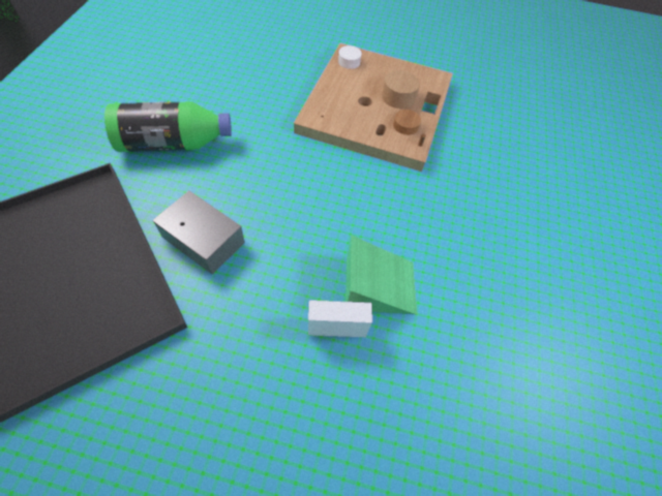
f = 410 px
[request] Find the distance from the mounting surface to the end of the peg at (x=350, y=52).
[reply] 0.016m
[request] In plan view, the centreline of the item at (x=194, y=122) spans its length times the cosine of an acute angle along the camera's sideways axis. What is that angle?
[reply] 6 degrees
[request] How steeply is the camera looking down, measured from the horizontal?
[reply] 59 degrees
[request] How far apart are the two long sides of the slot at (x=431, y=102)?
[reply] 0.022m
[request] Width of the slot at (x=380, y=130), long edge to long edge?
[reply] 0.013m
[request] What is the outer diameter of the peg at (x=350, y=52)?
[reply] 0.034m
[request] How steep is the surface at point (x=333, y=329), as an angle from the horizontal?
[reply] 90 degrees
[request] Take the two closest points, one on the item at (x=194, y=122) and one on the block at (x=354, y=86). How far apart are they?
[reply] 0.085m
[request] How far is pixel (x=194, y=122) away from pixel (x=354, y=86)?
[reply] 0.248m
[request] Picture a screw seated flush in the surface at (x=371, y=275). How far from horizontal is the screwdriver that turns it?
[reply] 57 degrees
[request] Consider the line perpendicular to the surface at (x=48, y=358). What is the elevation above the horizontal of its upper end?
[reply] 90 degrees
